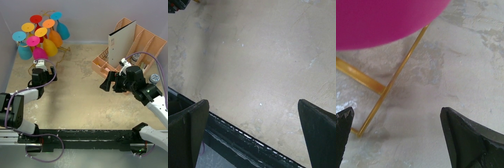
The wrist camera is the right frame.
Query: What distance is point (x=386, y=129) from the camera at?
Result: About 20.0 centimeters.
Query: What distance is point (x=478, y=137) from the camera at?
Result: About 8.6 centimeters.
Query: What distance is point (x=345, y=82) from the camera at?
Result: About 20.2 centimeters.
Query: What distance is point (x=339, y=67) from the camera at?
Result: About 20.3 centimeters.
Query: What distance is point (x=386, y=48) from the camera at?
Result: About 23.4 centimeters.
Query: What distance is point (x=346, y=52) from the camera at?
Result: About 21.4 centimeters.
